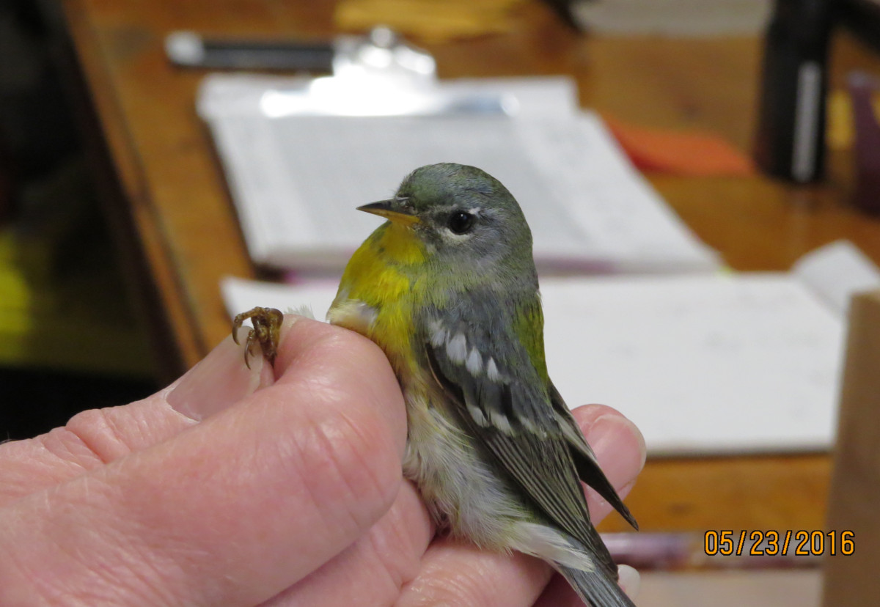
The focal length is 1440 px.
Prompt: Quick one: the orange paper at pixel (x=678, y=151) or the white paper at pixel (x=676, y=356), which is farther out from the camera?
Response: orange paper

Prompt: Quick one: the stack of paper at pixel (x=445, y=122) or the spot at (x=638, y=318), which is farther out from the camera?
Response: stack of paper at pixel (x=445, y=122)

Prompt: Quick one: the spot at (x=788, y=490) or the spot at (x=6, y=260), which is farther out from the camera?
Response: spot at (x=6, y=260)

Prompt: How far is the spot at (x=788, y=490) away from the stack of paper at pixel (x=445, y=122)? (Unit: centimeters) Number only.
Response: 28.6

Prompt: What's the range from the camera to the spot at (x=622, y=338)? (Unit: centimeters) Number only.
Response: 56.3

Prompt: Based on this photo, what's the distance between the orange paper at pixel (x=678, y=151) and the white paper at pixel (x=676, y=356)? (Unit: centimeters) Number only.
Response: 18.5

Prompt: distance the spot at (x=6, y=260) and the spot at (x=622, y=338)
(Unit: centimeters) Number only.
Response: 35.7

